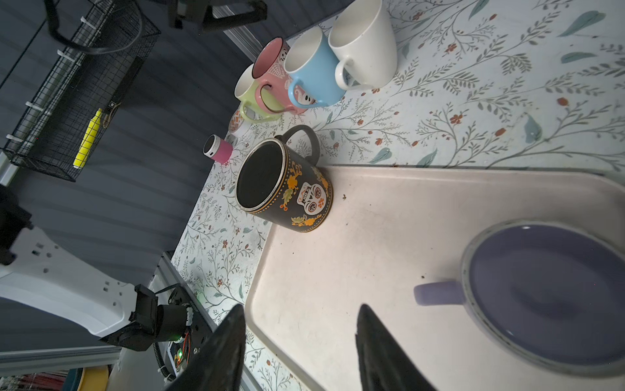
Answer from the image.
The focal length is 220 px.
If you want to line up with the blue mug at [311, 61], is it a left or a right move? Reply in plain English. Going by the photo, right.
What is the remaining forward travel for the fingers to reach the dark mug at [283, 188]? Reply in plain English. Looks like 179 millimeters.
In this wrist-cam shot, is the dark mug at [283, 188] on the left or the right side of the fingers? Reply in plain English. That's left.
Whether the white mug at [363, 46] is to the gripper's right. yes
From the tips of the fingers, how far forward along the approach axis is the pink mug at [270, 74]? Reply in plain English. Estimated 386 millimeters.
In the wrist view, how should the gripper be shifted to sit in line with the pink mug at [270, 74]? Reply in plain English. 51 millimeters to the left and 85 millimeters up should do it.
